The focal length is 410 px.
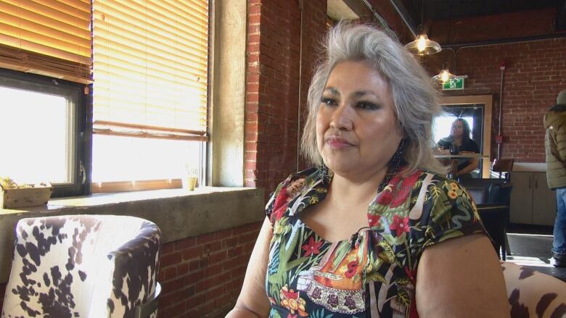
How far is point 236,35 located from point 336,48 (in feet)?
6.37

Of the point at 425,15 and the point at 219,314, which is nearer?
the point at 219,314

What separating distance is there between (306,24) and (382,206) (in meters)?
2.95

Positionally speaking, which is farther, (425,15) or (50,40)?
(425,15)

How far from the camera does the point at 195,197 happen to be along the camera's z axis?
8.38 feet

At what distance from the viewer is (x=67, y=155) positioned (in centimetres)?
220

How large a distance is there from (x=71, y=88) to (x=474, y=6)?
7641mm

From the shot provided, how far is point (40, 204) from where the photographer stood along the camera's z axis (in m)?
1.83

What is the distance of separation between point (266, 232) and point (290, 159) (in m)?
2.28

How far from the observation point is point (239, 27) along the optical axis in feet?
10.3

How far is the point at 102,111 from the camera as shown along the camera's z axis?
93.2 inches

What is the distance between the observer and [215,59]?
3.21 meters

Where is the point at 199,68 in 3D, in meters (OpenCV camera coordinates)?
(-0.64, -0.69, 3.10)

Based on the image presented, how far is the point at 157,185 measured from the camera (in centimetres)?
281

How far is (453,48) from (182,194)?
7.45 meters

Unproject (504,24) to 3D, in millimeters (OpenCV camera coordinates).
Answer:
(4301, -2619, 7859)

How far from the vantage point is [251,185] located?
10.3ft

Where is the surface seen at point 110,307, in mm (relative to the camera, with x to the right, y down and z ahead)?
(-417, 360, 979)

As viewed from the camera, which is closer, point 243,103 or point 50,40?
point 50,40

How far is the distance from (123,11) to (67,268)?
1695 mm

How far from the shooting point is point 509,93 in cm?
772

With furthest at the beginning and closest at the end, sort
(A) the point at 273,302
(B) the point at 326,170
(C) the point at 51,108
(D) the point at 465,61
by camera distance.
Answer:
1. (D) the point at 465,61
2. (C) the point at 51,108
3. (B) the point at 326,170
4. (A) the point at 273,302

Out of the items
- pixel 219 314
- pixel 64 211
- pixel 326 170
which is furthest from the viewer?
pixel 219 314
